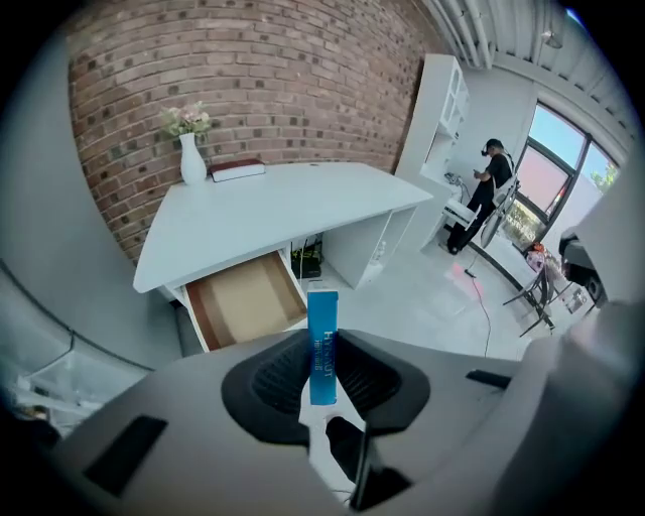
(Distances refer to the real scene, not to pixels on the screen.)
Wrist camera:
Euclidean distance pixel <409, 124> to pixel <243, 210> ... 77.0 in
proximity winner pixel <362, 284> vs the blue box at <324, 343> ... The blue box at <324, 343>
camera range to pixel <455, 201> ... 53.7 in
